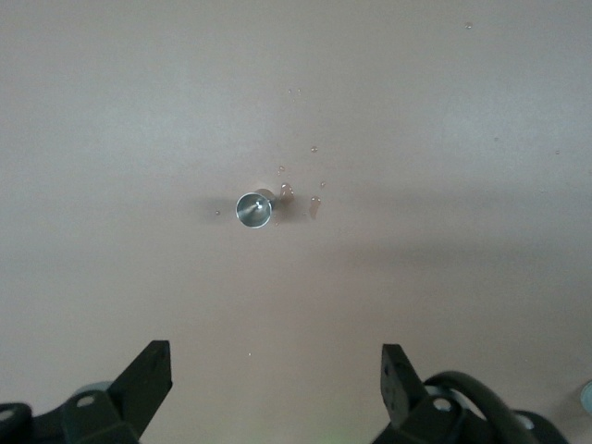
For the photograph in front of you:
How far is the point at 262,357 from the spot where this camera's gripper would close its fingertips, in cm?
52.2

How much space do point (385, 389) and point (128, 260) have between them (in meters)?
0.569

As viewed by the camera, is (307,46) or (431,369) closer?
(307,46)

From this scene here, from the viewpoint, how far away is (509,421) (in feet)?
0.314

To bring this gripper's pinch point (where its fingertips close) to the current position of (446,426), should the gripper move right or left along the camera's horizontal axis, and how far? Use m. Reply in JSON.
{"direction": "right", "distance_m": 0.050}

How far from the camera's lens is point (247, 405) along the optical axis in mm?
670

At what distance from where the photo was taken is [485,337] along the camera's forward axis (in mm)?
638

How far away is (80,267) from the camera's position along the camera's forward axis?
0.627 meters

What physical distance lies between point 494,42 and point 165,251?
0.629 m

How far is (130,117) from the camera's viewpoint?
22.72 inches

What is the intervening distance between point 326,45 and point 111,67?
340 mm

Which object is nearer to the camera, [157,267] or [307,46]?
[307,46]

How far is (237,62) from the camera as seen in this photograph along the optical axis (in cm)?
55.9

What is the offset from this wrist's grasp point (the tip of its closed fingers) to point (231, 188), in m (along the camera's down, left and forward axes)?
(-0.125, 0.101, 0.431)

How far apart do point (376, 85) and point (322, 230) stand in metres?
0.247

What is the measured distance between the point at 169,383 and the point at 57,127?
0.580 metres

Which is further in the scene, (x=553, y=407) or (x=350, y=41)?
(x=553, y=407)

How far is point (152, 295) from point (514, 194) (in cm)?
64.4

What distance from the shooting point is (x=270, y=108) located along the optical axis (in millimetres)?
571

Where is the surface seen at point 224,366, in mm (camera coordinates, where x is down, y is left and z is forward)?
(258, 137, 656)

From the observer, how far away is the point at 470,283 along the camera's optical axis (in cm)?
62.0

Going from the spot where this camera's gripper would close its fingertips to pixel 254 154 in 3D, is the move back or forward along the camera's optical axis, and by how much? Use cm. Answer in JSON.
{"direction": "forward", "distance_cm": 42.0}

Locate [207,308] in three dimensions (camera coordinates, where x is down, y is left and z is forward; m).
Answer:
(0.146, 0.162, 0.636)

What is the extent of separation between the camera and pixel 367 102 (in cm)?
56.7

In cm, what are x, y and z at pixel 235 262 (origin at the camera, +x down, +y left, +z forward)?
(6.2, 10.9, 61.9)
